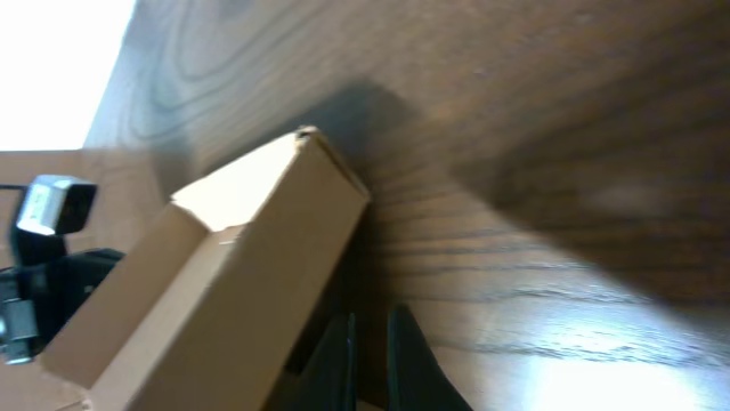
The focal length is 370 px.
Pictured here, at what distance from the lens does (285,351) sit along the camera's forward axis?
125 mm

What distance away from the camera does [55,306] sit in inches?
10.53

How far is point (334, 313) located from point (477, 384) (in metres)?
0.08

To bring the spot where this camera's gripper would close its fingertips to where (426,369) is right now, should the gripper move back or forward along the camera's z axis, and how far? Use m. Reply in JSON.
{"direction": "back", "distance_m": 0.032}

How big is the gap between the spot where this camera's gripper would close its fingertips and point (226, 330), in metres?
0.04

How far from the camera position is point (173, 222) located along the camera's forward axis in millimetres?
280

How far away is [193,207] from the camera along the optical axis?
269 millimetres

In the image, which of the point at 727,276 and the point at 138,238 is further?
the point at 138,238

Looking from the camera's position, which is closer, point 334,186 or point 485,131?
point 485,131

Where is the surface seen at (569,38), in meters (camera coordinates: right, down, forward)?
(0.054, -0.043, 0.096)

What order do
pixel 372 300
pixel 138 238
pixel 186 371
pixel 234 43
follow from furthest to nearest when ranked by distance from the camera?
pixel 138 238 → pixel 234 43 → pixel 372 300 → pixel 186 371

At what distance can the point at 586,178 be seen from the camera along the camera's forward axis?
0.10 metres

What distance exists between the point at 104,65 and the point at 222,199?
0.47 metres

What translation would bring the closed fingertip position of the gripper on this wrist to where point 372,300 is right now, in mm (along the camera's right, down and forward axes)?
(5, 9, 71)

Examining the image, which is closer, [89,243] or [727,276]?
[727,276]

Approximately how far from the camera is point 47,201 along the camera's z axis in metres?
0.27

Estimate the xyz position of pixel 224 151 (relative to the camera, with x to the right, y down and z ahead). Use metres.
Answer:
(-0.099, -0.038, 0.265)

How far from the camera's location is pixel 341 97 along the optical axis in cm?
16.5

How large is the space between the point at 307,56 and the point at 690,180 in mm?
154

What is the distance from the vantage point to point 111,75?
512 mm

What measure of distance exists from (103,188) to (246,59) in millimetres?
632

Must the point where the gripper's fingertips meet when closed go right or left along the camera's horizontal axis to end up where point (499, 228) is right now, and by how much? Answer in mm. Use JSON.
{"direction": "right", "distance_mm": 44}

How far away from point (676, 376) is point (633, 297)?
0.064 ft

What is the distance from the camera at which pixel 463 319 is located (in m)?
0.13

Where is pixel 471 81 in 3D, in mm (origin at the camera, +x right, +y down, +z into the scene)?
(35, -39, 117)

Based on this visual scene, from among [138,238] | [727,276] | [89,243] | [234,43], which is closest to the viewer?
[727,276]
